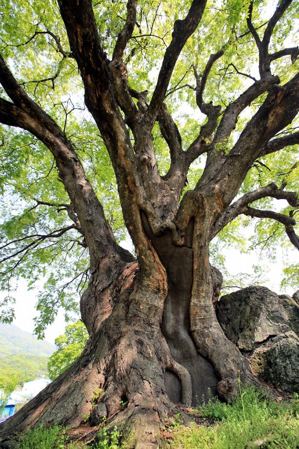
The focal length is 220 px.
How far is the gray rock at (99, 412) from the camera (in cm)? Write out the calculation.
Opposite edges: (90, 422), (106, 407)
Physical span ≈ 23.0 cm
Span in pixels = √((106 − 90)² + (422 − 407)²) = 22 px
Distance from the camera = focal length × physical span / span in pixels = 220 × 23.0 / 22 = 230.0 cm
